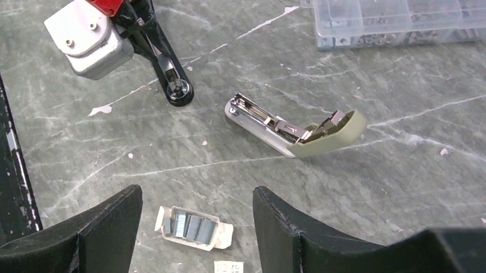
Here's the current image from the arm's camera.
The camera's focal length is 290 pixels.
How far should the hand move laterally to line up with the pale stapler-like bar at column 297, row 141? Reply in plain English.
I'd say 10.0 cm to the right.
How far must I push the gripper forward so the fingertips line up with the pale stapler-like bar at column 297, row 141? Reply in plain English.
About 12.7 cm.
